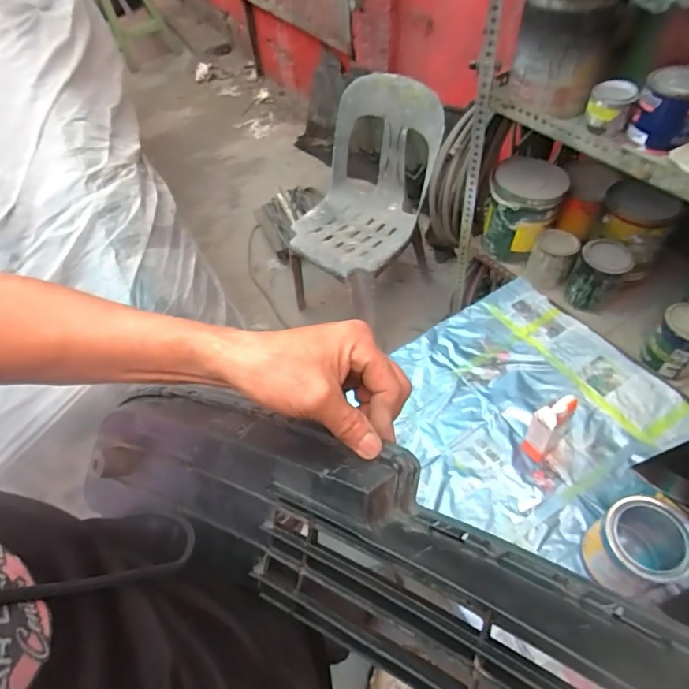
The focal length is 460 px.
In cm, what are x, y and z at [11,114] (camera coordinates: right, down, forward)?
(-82.4, -56.9, 114.3)

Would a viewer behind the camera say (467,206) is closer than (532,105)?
No

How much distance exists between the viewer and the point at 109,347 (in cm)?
32.6

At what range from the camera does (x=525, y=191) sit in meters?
1.026

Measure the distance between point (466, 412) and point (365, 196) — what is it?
3.307 ft

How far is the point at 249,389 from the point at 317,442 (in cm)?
7.6

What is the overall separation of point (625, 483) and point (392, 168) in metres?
1.134

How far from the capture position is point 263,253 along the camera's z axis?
79.78 inches

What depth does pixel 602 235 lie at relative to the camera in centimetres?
103.7

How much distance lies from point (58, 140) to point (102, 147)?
0.093 m

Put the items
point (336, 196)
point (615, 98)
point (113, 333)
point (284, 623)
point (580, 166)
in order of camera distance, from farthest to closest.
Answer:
point (336, 196) → point (580, 166) → point (615, 98) → point (284, 623) → point (113, 333)

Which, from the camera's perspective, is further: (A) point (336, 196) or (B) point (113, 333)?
(A) point (336, 196)

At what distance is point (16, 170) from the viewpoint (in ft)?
3.330

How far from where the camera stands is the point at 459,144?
1.056 metres

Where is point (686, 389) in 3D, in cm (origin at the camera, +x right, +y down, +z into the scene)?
(68.0, 8.9, 91.9)

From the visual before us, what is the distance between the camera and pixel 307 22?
208.0 centimetres

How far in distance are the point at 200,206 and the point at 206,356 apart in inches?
86.82

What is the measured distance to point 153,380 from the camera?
0.345 m

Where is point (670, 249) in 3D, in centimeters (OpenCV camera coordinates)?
(80.0, -23.3, 113.4)

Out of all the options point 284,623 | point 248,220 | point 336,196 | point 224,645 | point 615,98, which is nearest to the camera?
point 224,645

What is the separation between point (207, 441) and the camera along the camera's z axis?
38.4 centimetres

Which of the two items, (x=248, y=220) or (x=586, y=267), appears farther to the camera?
(x=248, y=220)

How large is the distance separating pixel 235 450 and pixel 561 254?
0.935 metres
